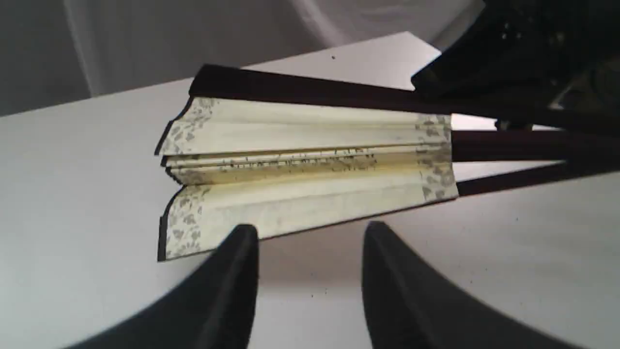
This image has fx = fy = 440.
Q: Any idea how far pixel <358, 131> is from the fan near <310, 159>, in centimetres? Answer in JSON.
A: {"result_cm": 3.2}
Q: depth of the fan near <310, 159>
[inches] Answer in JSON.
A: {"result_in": 9.8}
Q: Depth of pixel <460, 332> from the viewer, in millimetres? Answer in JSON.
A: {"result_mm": 65}
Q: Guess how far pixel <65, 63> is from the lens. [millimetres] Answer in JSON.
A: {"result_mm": 1094}
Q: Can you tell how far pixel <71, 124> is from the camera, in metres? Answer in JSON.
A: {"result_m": 0.456}
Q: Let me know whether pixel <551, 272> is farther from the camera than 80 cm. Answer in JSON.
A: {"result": false}
